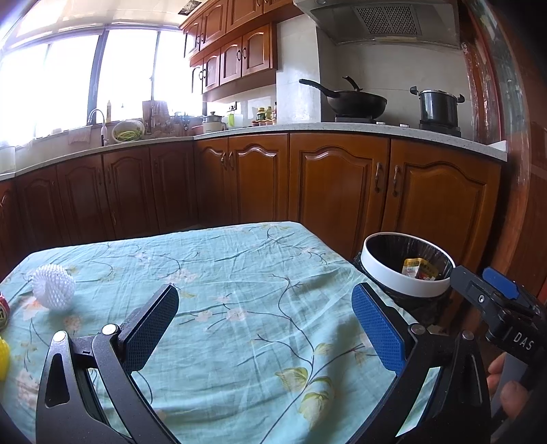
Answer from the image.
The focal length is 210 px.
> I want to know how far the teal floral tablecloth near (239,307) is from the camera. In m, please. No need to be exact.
0.26 m or so.
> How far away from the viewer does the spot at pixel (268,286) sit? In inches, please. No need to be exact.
I'd estimate 12 in.
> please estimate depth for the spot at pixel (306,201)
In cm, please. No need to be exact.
Close to 91 cm.
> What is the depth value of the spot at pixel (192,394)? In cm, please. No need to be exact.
About 14 cm.
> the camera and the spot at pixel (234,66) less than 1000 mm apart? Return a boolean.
False
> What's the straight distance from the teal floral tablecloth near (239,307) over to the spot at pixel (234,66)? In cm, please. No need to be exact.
Estimated: 171 cm.
